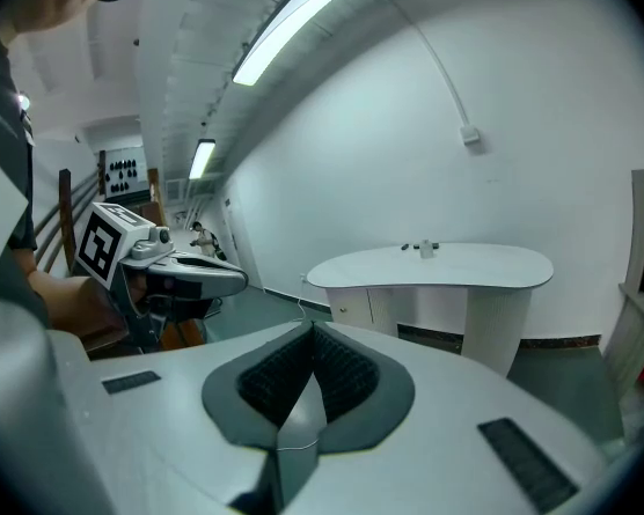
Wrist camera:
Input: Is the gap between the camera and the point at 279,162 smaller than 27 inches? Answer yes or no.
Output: No
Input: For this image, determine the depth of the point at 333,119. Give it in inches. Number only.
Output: 44.0
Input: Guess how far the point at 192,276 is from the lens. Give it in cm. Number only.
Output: 15.4
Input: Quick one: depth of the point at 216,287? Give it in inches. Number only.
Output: 6.6
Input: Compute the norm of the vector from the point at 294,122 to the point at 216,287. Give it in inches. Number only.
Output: 69.8
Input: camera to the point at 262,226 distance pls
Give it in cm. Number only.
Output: 232.2
